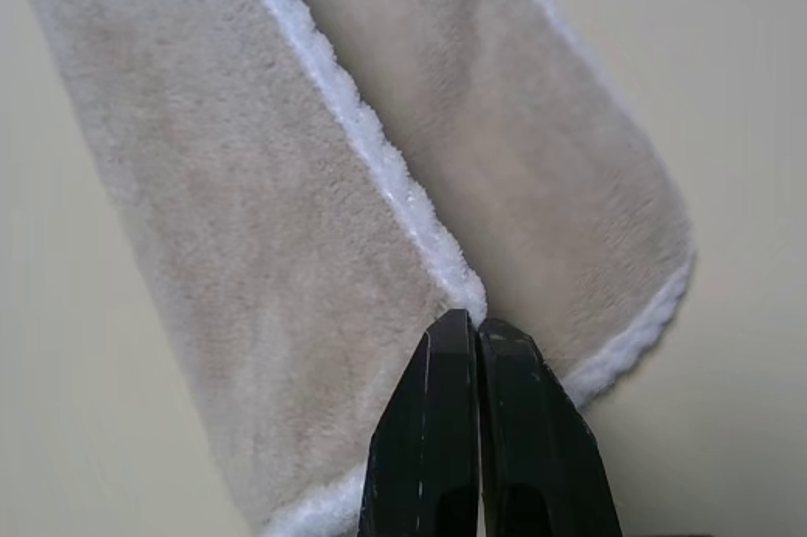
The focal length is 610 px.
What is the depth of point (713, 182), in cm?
19.4
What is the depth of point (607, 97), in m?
0.20
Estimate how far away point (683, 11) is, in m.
0.21
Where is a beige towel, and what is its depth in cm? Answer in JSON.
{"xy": [300, 261], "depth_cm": 16.6}
